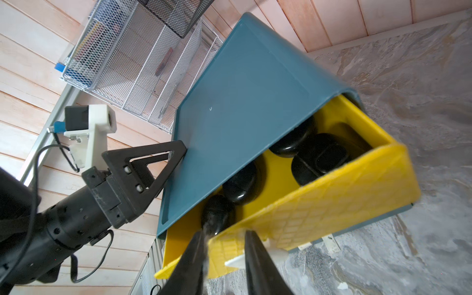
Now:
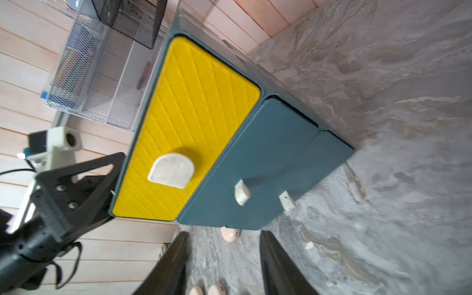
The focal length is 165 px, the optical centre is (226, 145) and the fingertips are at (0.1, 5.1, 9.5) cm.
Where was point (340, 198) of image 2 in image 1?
[385, 247]
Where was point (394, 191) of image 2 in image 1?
[452, 257]
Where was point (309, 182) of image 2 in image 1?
[353, 225]
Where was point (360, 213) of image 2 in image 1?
[408, 270]
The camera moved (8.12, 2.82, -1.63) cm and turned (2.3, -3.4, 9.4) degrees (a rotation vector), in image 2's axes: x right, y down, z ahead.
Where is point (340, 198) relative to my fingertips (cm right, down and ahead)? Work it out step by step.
Same point in image 1: (385, 247)
Lens distortion: small
Without the rotation = (385, 247) rotated by (-2.3, 3.4, -9.4) degrees = (426, 233)
Parallax in x = 426 − 340 = 86 px
Pixels from centre = 426 − 226 = 200 px
Depth = (focal length × move right − pixels from centre × move ahead) / parallax = (165 × 8.12 − 200 × (-1.63)) / 86 = (1339.8 − (-326)) / 86 = 1665.8 / 86 = 19.4 cm
Right of the camera ≈ 13.4 cm
Down from the camera ≈ 5.8 cm
From the fingertips = (right, down, depth) − fingertips = (13.4, 5.8, 19.4) − (0.1, 5.1, 9.5) = (13.3, 0.7, 9.9) cm
Between the fingers? no
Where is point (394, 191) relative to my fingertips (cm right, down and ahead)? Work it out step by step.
Same point in image 1: (452, 257)
Lens distortion: small
Without the rotation = (452, 257) rotated by (-2.3, 3.4, -9.4) degrees = (508, 234)
Parallax in x = 508 − 394 = 114 px
Pixels from centre = 508 − 226 = 282 px
Depth = (focal length × move right − pixels from centre × move ahead) / parallax = (165 × 8.12 − 282 × (-1.63)) / 114 = (1339.8 − (-459.66)) / 114 = 1799.46 / 114 = 15.8 cm
Right of the camera ≈ 16.1 cm
Down from the camera ≈ 4.1 cm
From the fingertips = (right, down, depth) − fingertips = (16.1, 4.1, 15.8) − (0.1, 5.1, 9.5) = (16.0, -1.0, 6.3) cm
Between the fingers? no
